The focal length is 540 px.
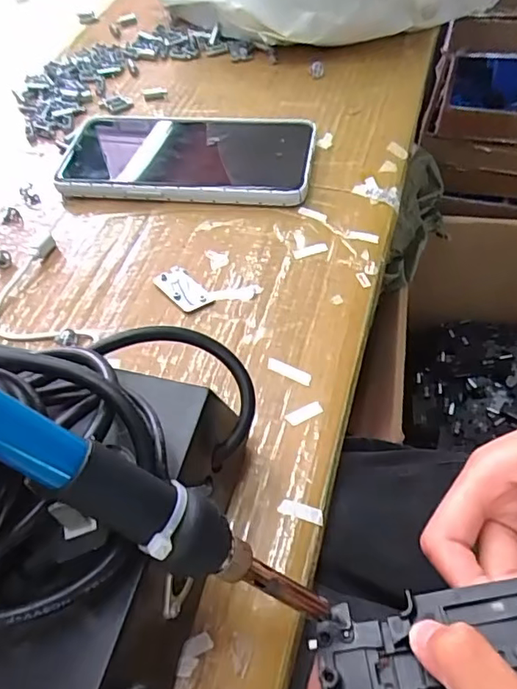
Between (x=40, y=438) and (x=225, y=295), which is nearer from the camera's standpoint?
(x=40, y=438)

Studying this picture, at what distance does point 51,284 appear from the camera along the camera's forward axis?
1.023 feet

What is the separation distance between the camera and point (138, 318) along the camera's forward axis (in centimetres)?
28.9

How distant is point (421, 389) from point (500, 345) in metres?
0.16

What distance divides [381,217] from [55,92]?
28.0 centimetres

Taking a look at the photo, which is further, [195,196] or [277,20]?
[277,20]

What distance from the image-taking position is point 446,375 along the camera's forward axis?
2.974 feet

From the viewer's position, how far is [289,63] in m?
0.43

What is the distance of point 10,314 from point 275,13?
300 mm

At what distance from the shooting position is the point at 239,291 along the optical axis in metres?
0.29

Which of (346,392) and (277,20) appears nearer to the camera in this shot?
(346,392)

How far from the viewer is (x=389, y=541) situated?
1.294 feet

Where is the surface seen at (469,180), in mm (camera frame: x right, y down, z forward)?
(350, -272, 898)

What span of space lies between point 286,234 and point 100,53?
0.28 metres

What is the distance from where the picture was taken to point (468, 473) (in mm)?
224

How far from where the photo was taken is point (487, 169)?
34.41 inches

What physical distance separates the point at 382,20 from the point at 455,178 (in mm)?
537

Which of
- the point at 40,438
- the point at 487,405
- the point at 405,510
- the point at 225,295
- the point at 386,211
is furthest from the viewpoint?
the point at 487,405

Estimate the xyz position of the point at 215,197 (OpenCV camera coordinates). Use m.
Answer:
(-0.027, -0.091, 0.337)

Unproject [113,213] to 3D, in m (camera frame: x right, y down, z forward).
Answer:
(-0.092, -0.083, 0.343)

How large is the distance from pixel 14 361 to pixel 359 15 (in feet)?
1.24

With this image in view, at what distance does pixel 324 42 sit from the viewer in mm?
428

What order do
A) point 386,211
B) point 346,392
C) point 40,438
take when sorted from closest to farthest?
point 40,438 → point 346,392 → point 386,211
